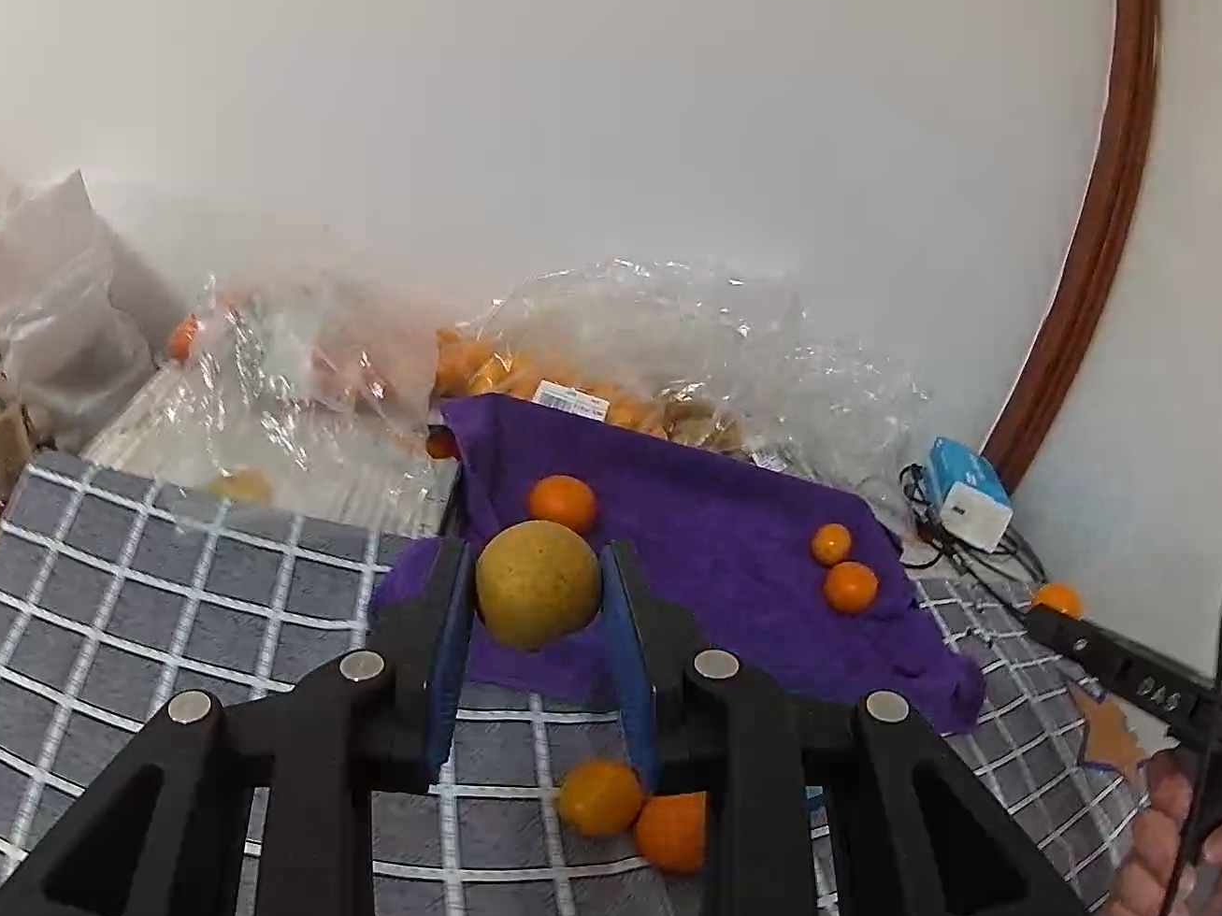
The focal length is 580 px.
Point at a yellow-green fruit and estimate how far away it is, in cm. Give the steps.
Position in the image: (537, 572)
Edges: (509, 527), (562, 637)
Span in the image = √((562 - 509)² + (637 - 527)²) = 122 px
Real span ≈ 2.4 cm
Distance = focal length · real span / span in the image = 580 · 2.4 / 122 = 11.4 cm
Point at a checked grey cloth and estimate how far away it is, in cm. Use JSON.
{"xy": [116, 593], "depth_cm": 21.0}
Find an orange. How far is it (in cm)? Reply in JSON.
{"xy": [599, 792], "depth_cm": 18.6}
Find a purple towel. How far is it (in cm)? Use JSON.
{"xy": [719, 530], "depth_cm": 39.3}
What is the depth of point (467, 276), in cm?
50.7
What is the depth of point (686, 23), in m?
0.404
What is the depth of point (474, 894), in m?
0.155
